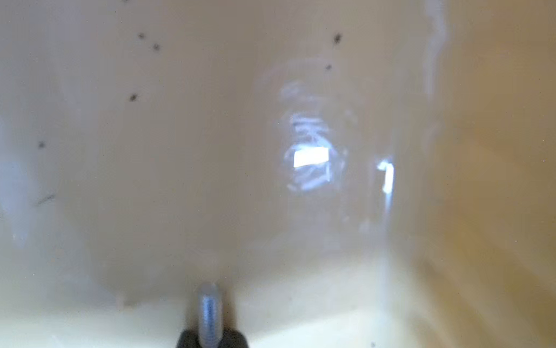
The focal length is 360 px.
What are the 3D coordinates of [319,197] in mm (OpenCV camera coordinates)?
(8, 5, 85)

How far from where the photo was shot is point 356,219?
0.295 ft

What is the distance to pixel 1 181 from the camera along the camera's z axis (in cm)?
6.9

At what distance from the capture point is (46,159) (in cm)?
6.9

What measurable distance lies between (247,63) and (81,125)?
35 mm

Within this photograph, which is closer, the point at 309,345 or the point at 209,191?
the point at 209,191

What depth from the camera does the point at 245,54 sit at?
0.066 metres

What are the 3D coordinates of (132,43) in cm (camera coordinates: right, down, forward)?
(-2.7, -2.2, 6.2)

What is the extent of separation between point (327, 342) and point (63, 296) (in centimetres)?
7.1

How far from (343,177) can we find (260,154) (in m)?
0.019

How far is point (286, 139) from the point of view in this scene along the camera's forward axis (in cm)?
7.7

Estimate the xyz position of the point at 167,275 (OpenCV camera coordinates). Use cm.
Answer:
(-2.8, 2.3, 8.8)

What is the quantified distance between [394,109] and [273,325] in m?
0.059

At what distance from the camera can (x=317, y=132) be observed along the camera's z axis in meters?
0.077

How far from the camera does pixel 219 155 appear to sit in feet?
0.250

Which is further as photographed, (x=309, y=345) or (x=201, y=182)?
(x=309, y=345)

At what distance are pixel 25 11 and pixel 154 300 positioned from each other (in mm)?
69

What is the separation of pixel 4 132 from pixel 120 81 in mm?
26

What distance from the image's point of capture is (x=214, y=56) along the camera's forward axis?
0.215 ft

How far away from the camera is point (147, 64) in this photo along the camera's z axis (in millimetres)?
64

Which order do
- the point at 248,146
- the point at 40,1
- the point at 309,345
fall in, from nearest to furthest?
the point at 40,1
the point at 248,146
the point at 309,345

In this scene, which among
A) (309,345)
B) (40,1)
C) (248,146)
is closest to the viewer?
(40,1)

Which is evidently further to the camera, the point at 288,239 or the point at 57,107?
the point at 288,239
